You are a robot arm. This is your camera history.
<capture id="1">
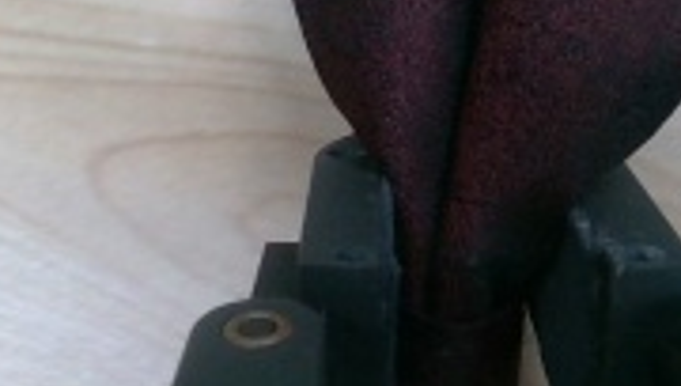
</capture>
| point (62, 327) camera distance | 12.4 centimeters |
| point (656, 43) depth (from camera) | 7.6 centimeters |
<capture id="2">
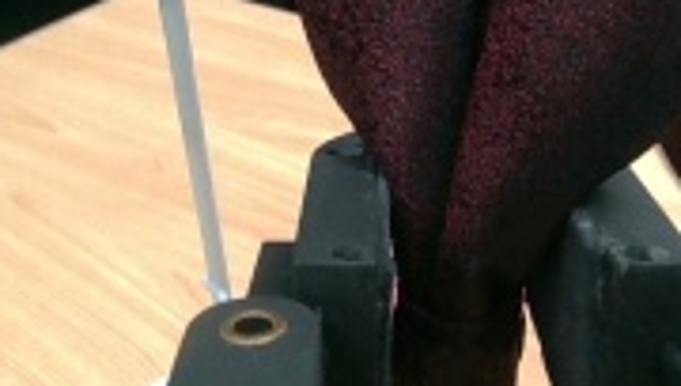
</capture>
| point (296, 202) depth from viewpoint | 40.4 centimeters |
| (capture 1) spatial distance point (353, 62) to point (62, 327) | 6.7 centimeters |
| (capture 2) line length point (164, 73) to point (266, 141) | 11.8 centimeters |
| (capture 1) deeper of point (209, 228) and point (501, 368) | Point (209, 228) |
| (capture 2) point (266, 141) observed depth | 45.3 centimeters |
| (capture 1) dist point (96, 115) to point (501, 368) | 6.5 centimeters |
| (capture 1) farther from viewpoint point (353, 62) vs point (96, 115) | Point (96, 115) |
